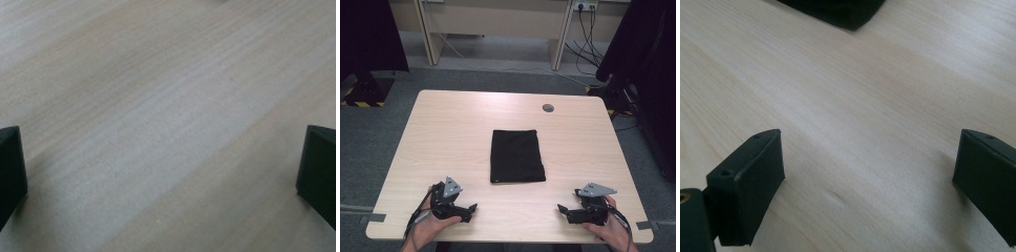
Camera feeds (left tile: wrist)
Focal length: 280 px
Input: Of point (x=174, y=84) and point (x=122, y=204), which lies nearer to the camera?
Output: point (x=122, y=204)
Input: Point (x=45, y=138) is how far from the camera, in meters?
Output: 0.104
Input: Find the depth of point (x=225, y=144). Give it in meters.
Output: 0.111
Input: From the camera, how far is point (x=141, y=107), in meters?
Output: 0.114
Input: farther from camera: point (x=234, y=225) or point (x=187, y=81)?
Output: point (x=187, y=81)
